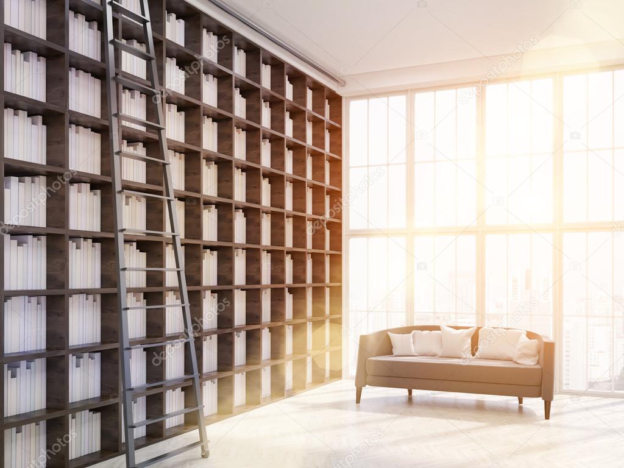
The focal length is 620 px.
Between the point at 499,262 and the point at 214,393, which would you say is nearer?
the point at 214,393

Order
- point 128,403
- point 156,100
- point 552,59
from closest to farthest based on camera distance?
1. point 128,403
2. point 156,100
3. point 552,59

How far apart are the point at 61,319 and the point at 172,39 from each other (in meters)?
2.63

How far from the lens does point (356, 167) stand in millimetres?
8164

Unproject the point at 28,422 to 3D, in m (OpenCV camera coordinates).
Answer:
(-1.72, 1.14, 3.74)

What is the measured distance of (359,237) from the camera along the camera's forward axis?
26.6 ft

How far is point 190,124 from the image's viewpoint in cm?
545

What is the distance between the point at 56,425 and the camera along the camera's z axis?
13.3 feet

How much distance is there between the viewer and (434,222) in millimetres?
7688

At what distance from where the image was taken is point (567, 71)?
7094 millimetres

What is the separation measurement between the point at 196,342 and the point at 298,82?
3.45m

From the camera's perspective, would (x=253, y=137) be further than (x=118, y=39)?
Yes

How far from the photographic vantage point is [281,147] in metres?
6.88

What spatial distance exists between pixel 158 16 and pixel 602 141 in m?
4.99

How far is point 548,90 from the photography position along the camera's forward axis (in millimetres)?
7211

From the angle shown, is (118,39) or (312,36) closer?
(118,39)

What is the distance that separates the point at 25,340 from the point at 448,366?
155 inches

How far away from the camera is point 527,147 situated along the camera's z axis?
7.30 meters

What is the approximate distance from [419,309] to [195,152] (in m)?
3.68

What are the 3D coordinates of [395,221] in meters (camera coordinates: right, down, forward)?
(1.06, -0.16, 7.88)

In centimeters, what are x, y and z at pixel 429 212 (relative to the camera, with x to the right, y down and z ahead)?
(147, -26, 771)

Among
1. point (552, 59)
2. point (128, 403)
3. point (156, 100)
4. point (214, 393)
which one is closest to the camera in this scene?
point (128, 403)

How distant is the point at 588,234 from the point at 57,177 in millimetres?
5636
